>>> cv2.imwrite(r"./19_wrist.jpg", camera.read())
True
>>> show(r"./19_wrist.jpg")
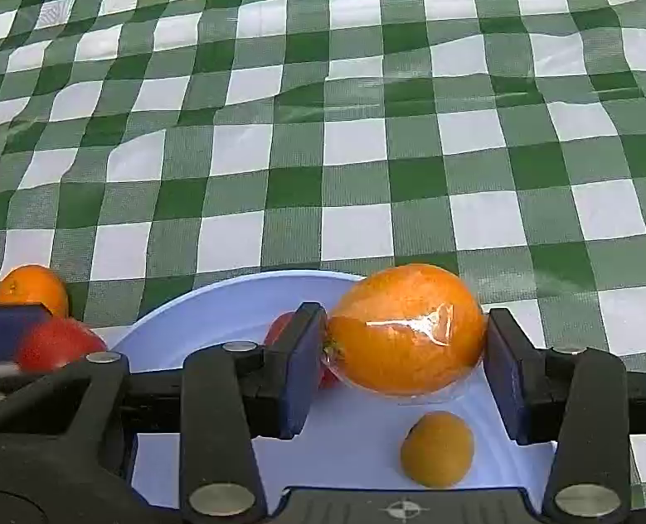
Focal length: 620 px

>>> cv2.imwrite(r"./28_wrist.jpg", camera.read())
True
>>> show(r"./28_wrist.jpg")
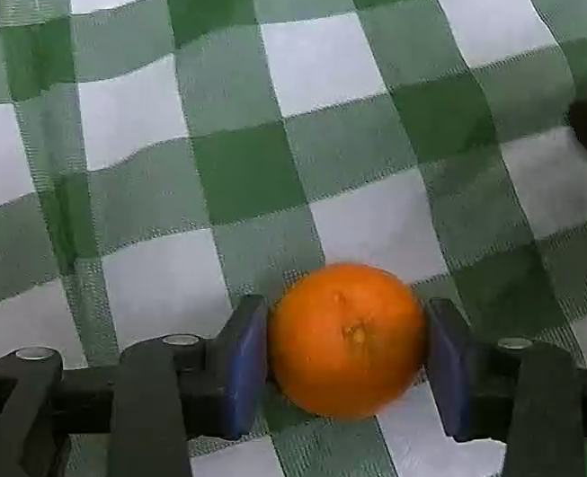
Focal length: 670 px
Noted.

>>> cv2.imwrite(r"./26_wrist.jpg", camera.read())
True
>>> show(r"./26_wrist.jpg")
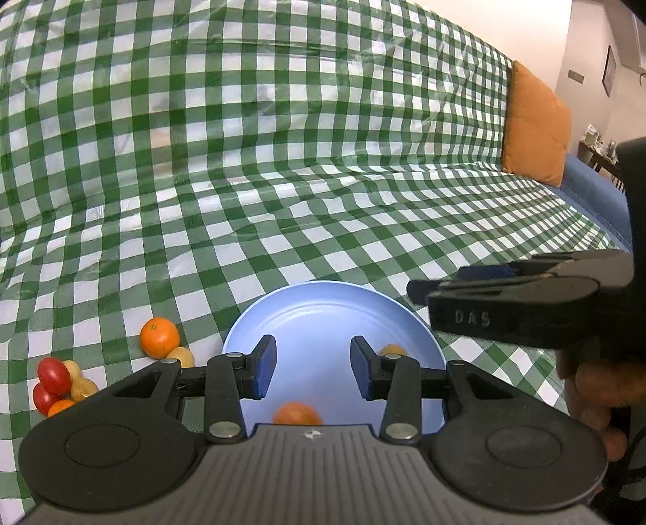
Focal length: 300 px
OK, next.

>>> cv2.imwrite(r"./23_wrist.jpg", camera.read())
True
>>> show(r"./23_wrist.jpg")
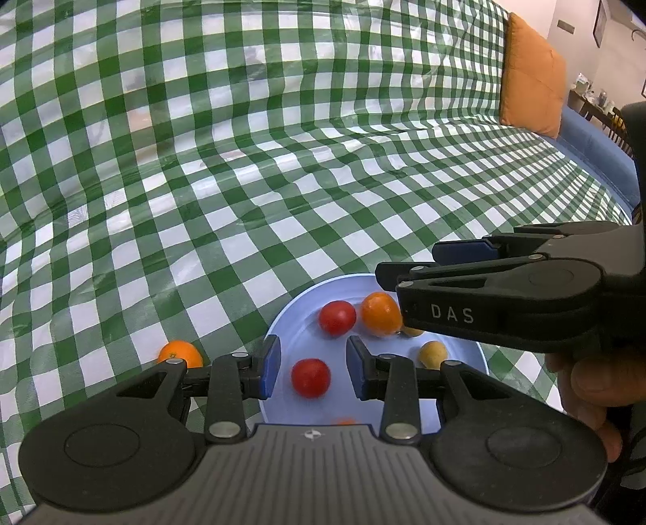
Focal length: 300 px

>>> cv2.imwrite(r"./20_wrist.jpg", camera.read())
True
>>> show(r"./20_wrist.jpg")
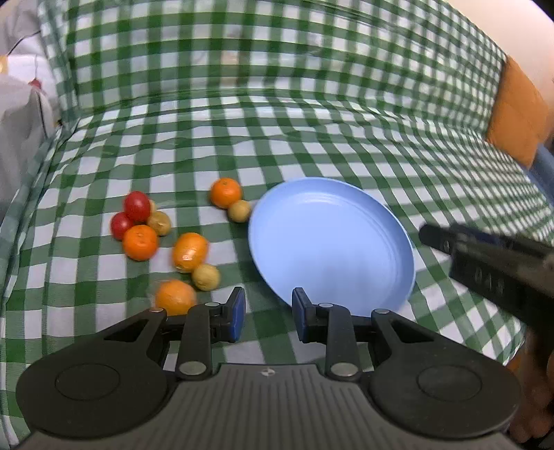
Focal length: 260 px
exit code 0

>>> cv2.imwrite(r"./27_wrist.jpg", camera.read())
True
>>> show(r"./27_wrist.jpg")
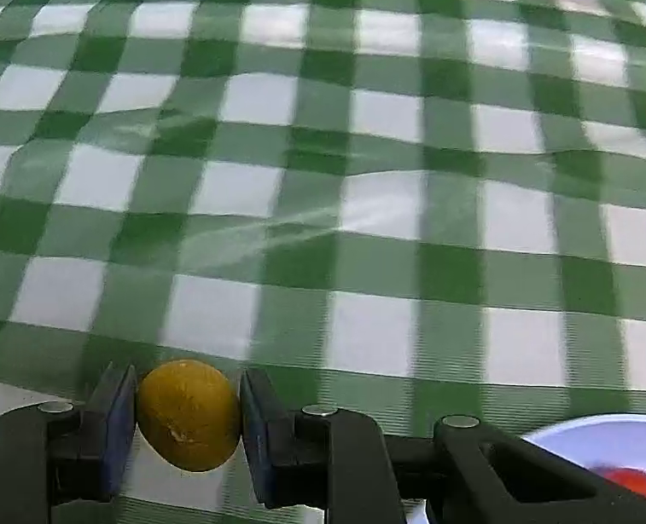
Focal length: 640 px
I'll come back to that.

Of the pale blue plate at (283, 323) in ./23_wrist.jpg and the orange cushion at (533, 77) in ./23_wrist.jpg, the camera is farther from the orange cushion.
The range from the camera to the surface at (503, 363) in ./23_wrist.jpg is 10.3 inches.
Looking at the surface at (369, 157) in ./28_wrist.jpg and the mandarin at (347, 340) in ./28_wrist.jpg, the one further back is the surface at (369, 157) in ./28_wrist.jpg.
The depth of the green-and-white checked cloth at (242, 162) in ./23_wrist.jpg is 16.0 inches.
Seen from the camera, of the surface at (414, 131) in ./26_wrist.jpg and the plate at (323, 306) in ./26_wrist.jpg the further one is the surface at (414, 131) in ./26_wrist.jpg.
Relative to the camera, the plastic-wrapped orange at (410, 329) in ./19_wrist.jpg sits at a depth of 5.3 inches.
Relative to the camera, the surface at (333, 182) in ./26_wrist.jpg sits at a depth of 20.4 inches.
